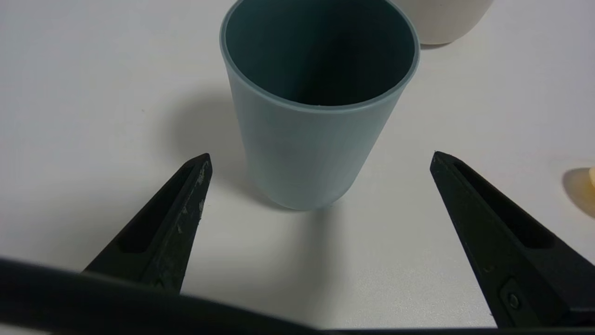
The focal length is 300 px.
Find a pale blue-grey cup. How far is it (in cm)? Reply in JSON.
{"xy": [321, 55], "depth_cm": 16.0}
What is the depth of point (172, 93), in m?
0.23
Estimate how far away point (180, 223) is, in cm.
8.6
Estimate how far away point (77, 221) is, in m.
0.18
